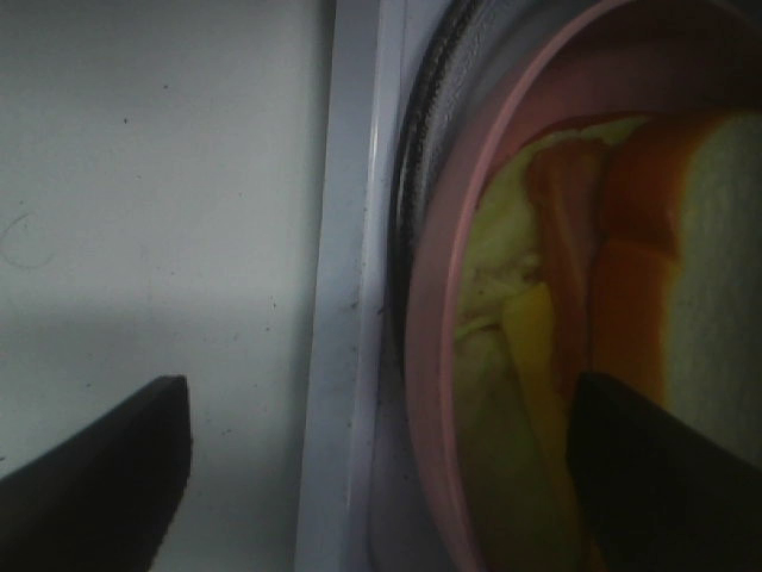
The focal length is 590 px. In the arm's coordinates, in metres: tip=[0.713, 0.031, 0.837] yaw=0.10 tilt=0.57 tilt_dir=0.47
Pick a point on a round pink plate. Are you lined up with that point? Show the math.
Round pink plate: pixel (429, 393)
Spot straight below the gripper: (234, 317)
Error right in the picture ≈ 0.017 m
Error up in the picture ≈ -0.002 m
Picture right, in the arm's axes = (cos(yaw), sin(yaw)) = (cos(0.10), sin(0.10)) = (0.995, 0.100)
Picture up, in the arm's axes = (-sin(yaw), cos(yaw)) = (-0.100, 0.995)
Move = error right × picture right + error up × picture up = 0.017 × (0.995, 0.100) + (-0.002) × (-0.100, 0.995) = (0.017, 0.000) m
Target = tip + move = (0.713, 0.031) + (0.017, 0.000) = (0.730, 0.031) m
Distance to move = √(0.017² + 0.000²) = 0.017 m
Lined up (within 0.02 m)? 0.017 < 0.02, so yes
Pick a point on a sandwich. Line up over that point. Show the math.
Sandwich: pixel (561, 356)
Spot straight below the gripper: (234, 317)
Error right in the picture ≈ 0.063 m
Error up in the picture ≈ -0.001 m
Picture right, in the arm's axes = (cos(yaw), sin(yaw)) = (cos(0.10), sin(0.10)) = (0.995, 0.100)
Picture up, in the arm's axes = (-sin(yaw), cos(yaw)) = (-0.100, 0.995)
Move = error right × picture right + error up × picture up = 0.063 × (0.995, 0.100) + (-0.001) × (-0.100, 0.995) = (0.063, 0.005) m
Target = tip + move = (0.713, 0.031) + (0.063, 0.005) = (0.776, 0.036) m
Distance to move = √(0.063² + 0.005²) = 0.063 m
Already lined up (within 0.02 m)? 0.063 ≥ 0.02, so no
